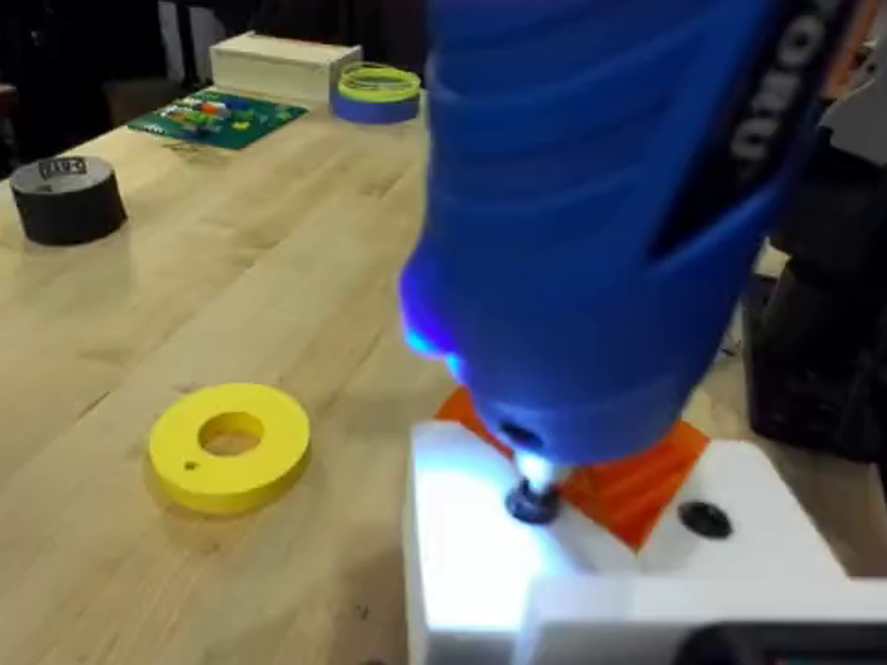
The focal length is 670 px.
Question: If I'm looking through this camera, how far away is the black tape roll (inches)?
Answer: 22.4 in

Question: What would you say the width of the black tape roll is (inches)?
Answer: 3.3 in

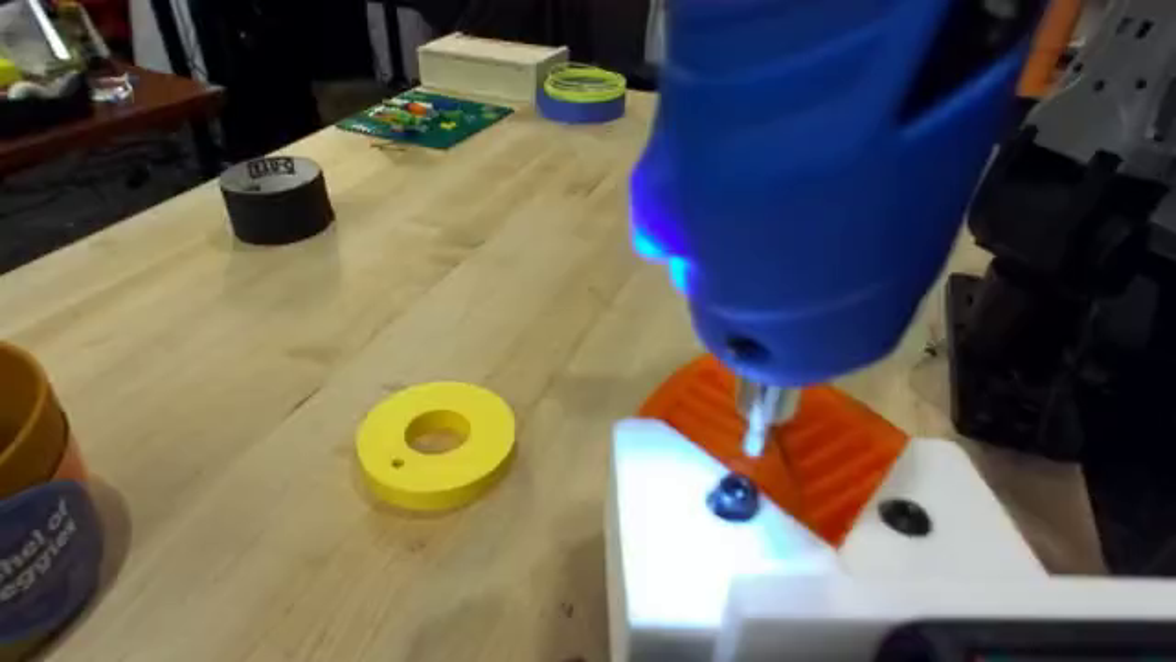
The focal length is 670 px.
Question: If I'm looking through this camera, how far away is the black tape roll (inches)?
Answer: 22.5 in

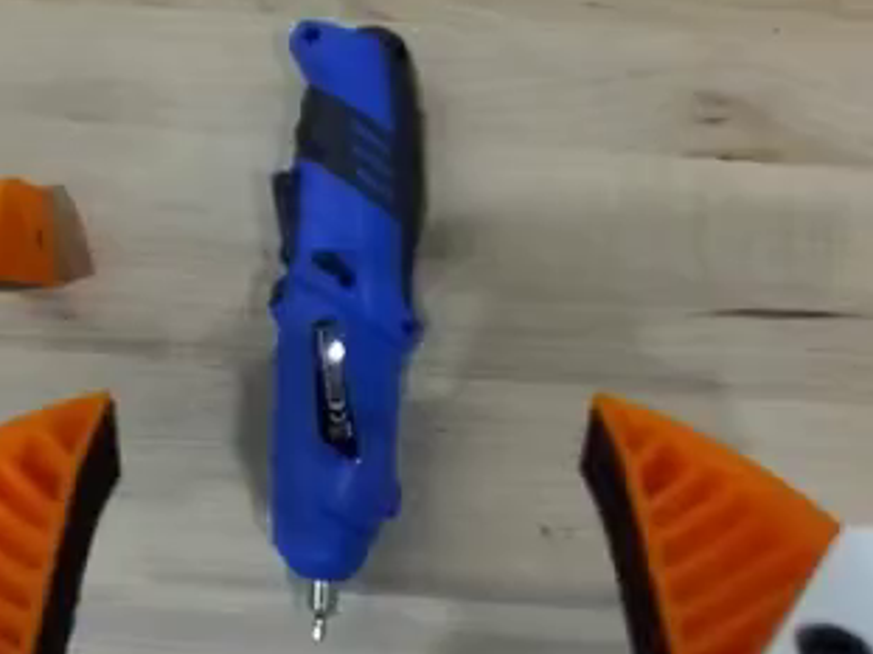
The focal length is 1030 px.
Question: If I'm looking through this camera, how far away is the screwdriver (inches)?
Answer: 14.6 in

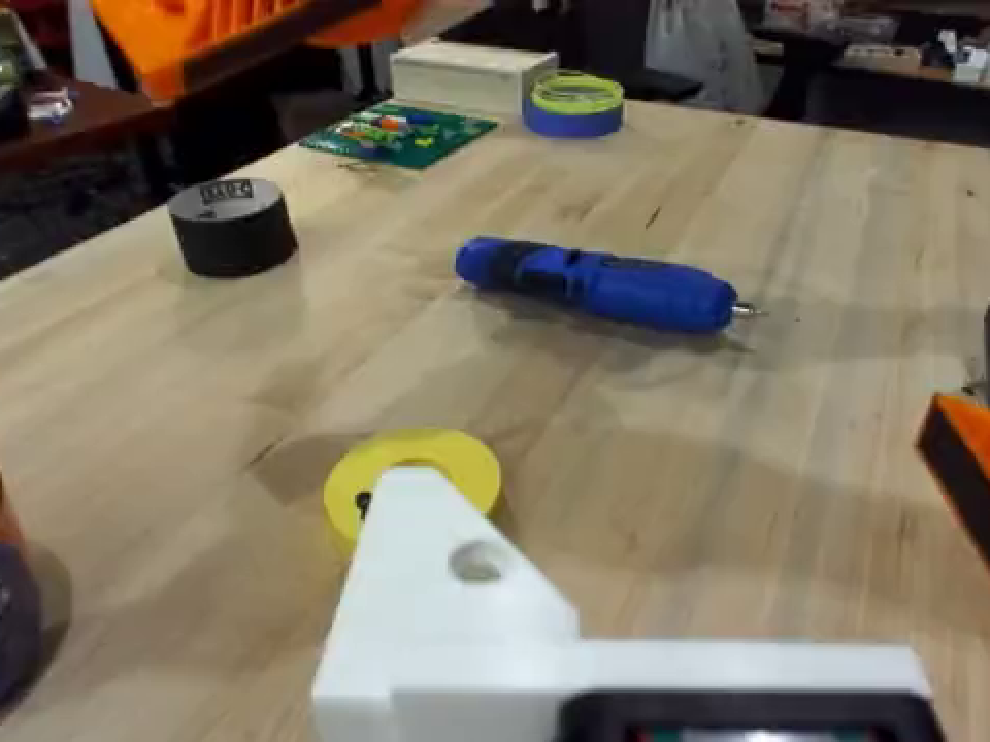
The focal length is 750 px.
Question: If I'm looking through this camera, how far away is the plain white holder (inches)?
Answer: 4.8 in

